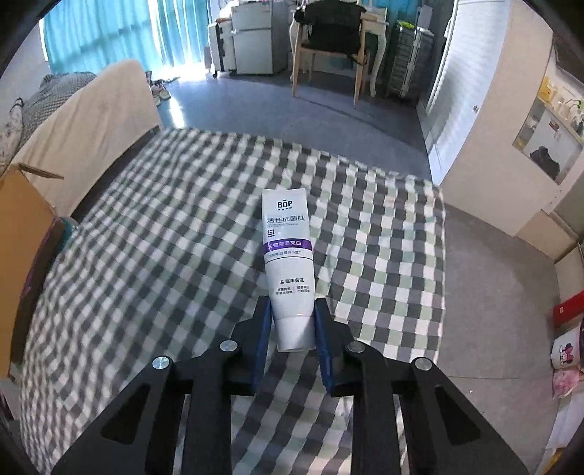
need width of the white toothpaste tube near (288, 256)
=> 1 inch
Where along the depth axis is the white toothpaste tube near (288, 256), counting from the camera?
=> 5 inches
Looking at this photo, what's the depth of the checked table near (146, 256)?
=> 7 inches
